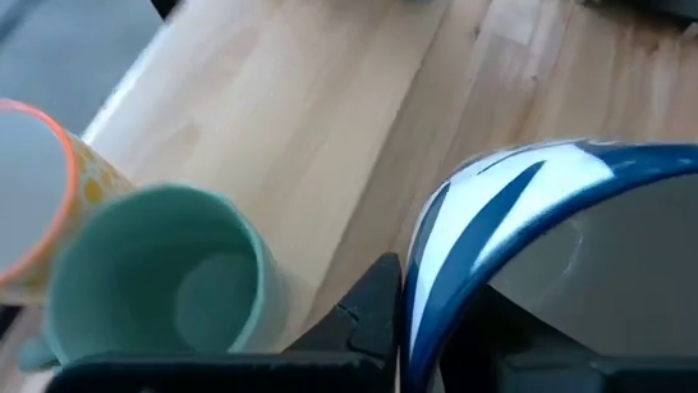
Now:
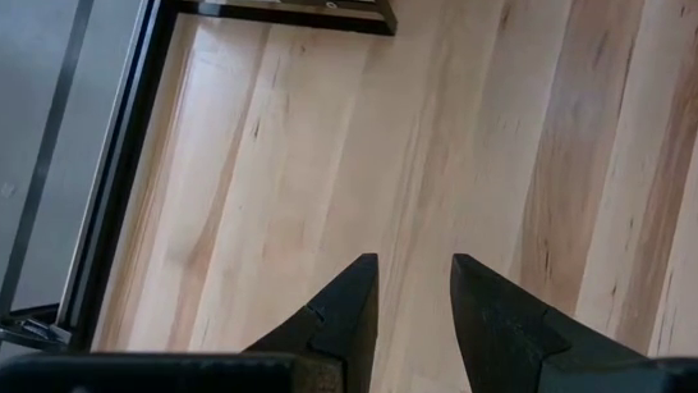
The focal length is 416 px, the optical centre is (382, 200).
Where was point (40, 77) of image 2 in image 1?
out of view
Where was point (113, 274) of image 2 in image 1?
out of view
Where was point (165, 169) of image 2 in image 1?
out of view
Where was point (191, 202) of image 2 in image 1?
out of view
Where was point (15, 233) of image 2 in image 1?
out of view
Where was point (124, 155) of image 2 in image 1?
out of view
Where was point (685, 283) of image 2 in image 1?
out of view
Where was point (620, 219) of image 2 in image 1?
out of view
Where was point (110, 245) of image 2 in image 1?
out of view
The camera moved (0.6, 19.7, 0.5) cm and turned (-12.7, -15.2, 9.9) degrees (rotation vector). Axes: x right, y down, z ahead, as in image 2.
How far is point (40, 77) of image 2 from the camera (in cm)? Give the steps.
In image 1: out of view, so can't triangulate
Depth ~ 159.2 cm
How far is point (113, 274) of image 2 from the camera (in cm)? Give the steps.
In image 1: out of view, so can't triangulate
Depth ~ 35.2 cm
